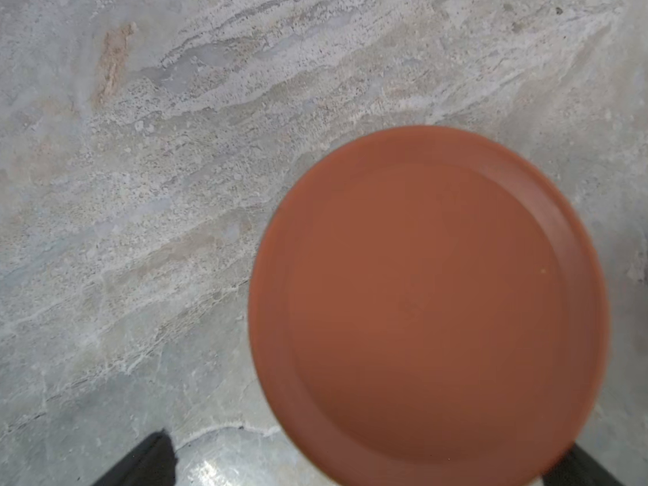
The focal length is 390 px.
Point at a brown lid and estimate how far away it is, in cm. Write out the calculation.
Position in the image: (430, 310)
Endpoints: (248, 318), (608, 318)
Size in pixels = 608 - 248 = 360 px
Real size ≈ 8.3 cm
Depth = focal length · real size / size in pixels = 390 · 8.3 / 360 = 9.0 cm
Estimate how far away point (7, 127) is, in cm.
24.1
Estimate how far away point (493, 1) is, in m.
0.234
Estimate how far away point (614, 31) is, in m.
0.223
